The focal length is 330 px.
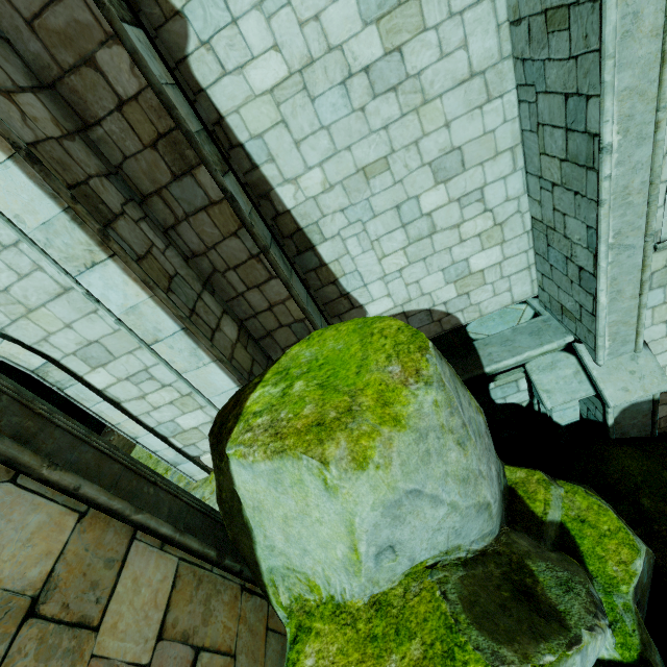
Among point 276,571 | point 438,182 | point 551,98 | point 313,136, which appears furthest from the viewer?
point 438,182

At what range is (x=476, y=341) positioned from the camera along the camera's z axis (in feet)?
19.8

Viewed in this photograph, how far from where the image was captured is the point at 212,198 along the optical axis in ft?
13.1

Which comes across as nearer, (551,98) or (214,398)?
(551,98)

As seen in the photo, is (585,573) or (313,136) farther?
(313,136)

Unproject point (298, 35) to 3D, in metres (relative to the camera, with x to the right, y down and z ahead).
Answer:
(-0.39, -3.31, 3.71)

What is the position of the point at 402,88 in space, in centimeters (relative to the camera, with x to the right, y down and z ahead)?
(84, -298, 405)

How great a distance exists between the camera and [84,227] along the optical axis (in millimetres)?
3129

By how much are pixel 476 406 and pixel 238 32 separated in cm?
463

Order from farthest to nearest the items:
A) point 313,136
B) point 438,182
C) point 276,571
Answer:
point 438,182
point 313,136
point 276,571

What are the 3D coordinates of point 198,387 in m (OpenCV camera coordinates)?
(-1.80, 0.72, 4.46)

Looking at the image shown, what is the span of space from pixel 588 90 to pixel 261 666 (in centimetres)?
573

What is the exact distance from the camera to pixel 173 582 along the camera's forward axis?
7.71 ft

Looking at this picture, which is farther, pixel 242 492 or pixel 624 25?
pixel 624 25

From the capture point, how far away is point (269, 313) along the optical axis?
503cm

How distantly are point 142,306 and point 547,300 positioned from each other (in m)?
6.04

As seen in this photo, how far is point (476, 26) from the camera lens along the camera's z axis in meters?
3.76

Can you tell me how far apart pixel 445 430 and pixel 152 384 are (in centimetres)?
417

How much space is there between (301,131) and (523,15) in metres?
2.58

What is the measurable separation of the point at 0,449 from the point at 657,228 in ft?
21.9

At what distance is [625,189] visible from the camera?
3.40m

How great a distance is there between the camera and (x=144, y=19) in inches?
140

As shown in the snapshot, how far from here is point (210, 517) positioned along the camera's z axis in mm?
2824
